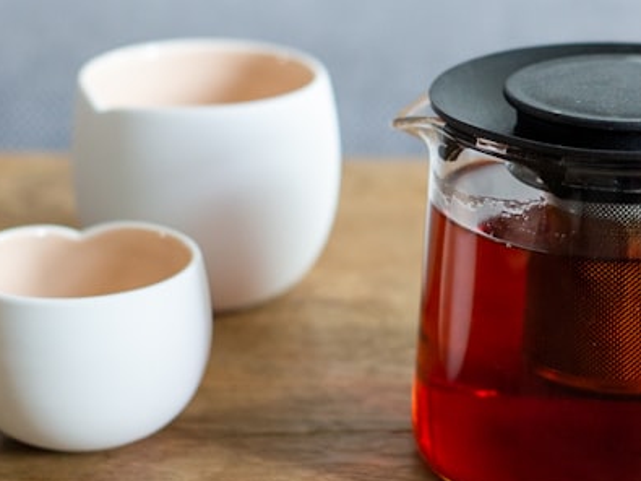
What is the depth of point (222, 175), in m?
0.68
